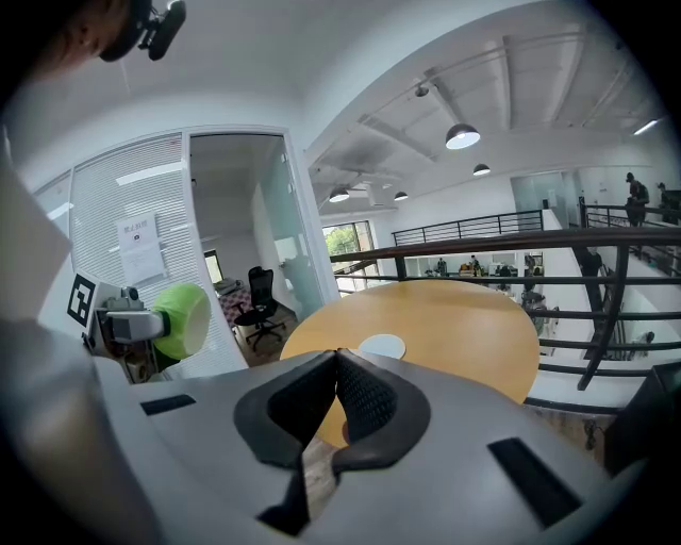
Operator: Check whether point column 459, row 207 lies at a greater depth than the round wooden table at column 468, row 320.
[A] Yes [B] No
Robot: [A] Yes
